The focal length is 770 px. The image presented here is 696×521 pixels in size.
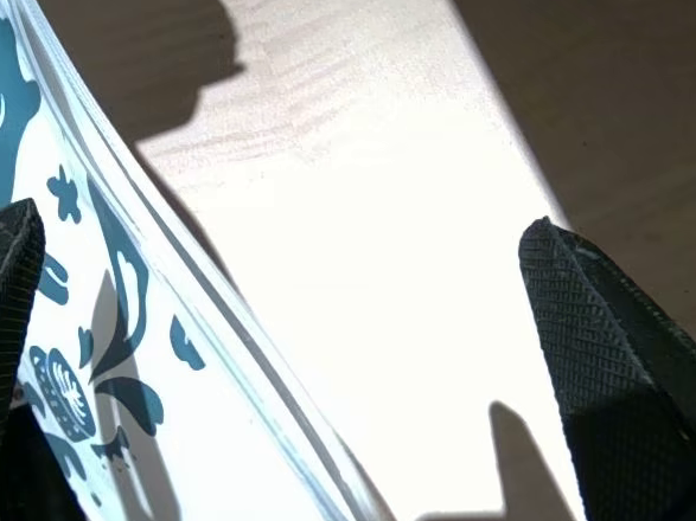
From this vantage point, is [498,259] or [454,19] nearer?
[498,259]

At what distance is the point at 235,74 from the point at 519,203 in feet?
0.42

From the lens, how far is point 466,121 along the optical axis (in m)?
0.31

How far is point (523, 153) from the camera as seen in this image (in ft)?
0.99

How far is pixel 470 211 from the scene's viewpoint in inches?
11.67

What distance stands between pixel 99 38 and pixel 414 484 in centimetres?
23.8

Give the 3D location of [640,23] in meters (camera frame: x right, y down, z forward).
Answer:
(0.111, -0.092, 0.315)

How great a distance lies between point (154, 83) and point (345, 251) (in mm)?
118

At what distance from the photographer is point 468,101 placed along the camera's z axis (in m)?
0.31

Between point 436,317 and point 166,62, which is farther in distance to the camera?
point 166,62

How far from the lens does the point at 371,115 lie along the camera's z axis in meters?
0.31

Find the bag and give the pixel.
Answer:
(170, 420)

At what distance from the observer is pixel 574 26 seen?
318 millimetres

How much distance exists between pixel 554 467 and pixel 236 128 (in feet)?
0.58

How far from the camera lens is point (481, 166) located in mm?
302

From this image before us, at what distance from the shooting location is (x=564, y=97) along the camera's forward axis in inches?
12.13

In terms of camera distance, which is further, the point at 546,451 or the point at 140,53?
the point at 140,53

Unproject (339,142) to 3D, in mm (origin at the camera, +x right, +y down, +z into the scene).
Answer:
(-4, -48, 311)
